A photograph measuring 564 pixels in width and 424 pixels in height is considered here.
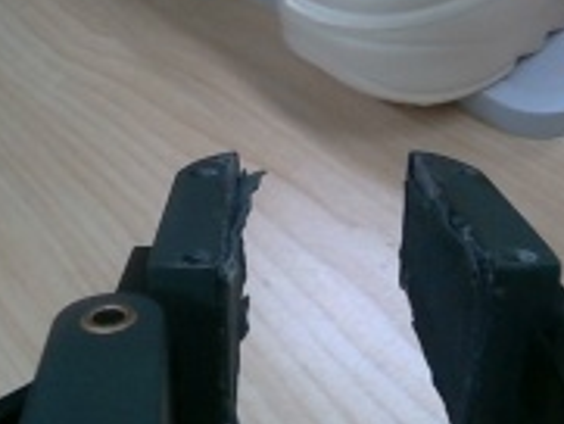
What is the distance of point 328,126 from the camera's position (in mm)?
248

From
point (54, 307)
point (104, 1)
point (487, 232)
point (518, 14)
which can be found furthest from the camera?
point (104, 1)

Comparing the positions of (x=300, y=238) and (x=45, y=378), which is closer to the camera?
(x=45, y=378)

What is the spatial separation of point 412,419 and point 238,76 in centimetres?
15.0

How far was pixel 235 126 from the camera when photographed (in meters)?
0.26

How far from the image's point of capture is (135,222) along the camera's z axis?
0.24m

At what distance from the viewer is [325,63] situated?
0.719ft

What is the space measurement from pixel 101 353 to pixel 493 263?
4.3cm

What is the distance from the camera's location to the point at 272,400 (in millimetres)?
197

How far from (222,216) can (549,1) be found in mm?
171

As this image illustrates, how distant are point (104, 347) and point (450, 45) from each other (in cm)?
16.6

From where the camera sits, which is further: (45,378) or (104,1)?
(104,1)

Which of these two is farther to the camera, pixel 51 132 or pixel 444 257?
pixel 51 132

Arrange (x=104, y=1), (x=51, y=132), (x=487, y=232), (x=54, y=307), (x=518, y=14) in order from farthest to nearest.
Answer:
1. (x=104, y=1)
2. (x=51, y=132)
3. (x=54, y=307)
4. (x=518, y=14)
5. (x=487, y=232)

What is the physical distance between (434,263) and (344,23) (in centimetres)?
12.3

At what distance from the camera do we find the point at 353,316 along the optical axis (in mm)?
206

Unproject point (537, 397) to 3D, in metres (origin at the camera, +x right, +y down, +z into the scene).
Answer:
(0.029, 0.021, 0.079)

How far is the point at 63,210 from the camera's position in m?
0.25

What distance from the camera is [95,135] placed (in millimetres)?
271

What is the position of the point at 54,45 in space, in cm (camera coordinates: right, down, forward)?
(-10.6, -7.8, 31.0)

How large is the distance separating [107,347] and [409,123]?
7.55 inches

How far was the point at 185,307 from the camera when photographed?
0.07 m

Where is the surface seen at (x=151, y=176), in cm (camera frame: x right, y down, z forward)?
(-4.9, -1.4, 25.3)
